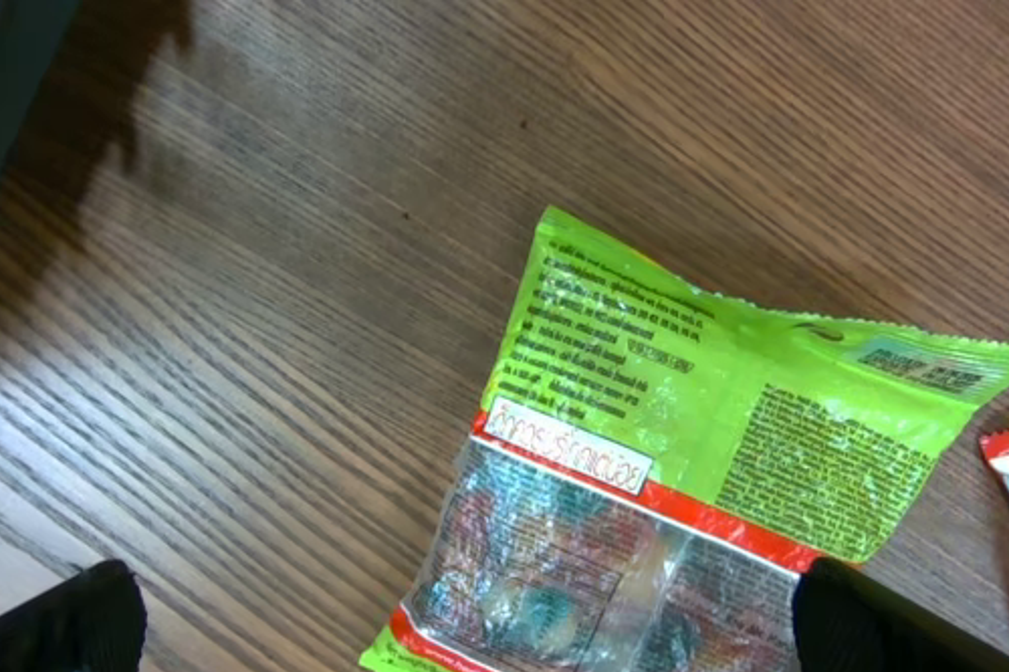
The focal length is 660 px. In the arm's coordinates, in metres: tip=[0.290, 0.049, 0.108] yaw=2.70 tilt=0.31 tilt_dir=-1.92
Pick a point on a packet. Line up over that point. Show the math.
Packet: at (709, 432)
Spot straight below the gripper: (480, 426)
Offset right in the picture ≈ 0.066 m
Offset up in the picture ≈ 0.001 m
Picture right, in the arm's axes = (cos(yaw), sin(yaw)) = (cos(2.70), sin(2.70)) = (-0.904, 0.427)
Picture up, in the arm's axes = (-sin(yaw), cos(yaw)) = (-0.427, -0.904)
Move = offset right * picture right + offset up * picture up = 0.066 * (-0.904, 0.427) + 0.001 * (-0.427, -0.904) = (-0.060, 0.027) m
New position = tip + move = (0.290, 0.049) + (-0.060, 0.027) = (0.230, 0.076) m
Length of the move = sqrt((-0.060)^2 + 0.027^2) = 0.066 m
Lined up already (within 0.02 m)? 0.066 >= 0.02, so no
